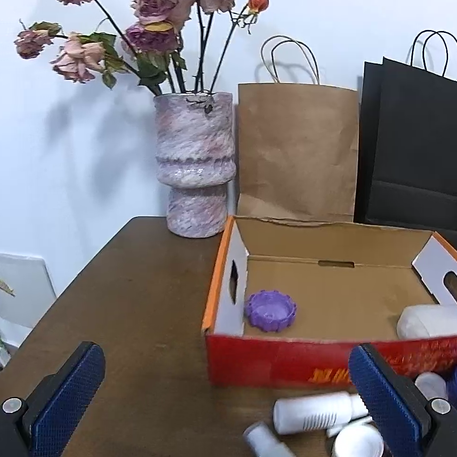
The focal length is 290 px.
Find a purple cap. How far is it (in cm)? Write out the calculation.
Position in the image: (269, 308)
Edges: (244, 311), (296, 311)
Size in pixels = 296 - 244 = 52 px
True size ≈ 5.5 cm
Distance = focal length * true size / size in pixels = 290 * 5.5 / 52 = 30.7 cm
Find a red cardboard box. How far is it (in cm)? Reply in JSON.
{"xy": [322, 365], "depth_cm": 21.1}
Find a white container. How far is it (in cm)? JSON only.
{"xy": [434, 321], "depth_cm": 24.0}
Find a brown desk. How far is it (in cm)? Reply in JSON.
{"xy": [143, 298], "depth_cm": 34.9}
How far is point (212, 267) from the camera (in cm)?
41.0
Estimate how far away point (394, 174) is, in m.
0.382
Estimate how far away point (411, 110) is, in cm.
33.0
